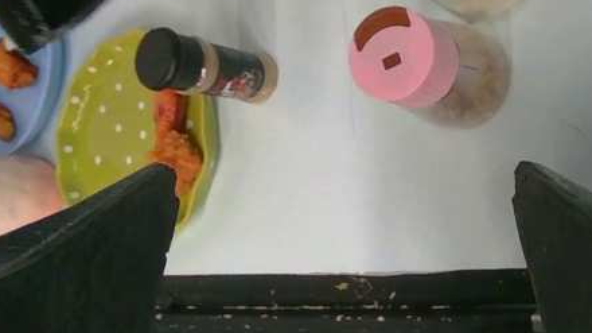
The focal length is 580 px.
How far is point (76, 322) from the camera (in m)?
0.09
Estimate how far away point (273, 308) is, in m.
0.45
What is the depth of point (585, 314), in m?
0.10
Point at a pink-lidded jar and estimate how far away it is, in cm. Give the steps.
Location: (404, 54)
Edges: (411, 110), (447, 23)
Size in the image = sqrt((447 - 411)^2 + (110 - 23)^2) = 94 px
True size ≈ 4.8 cm
Depth = focal length * true size / size in the image = 580 * 4.8 / 94 = 29.6 cm
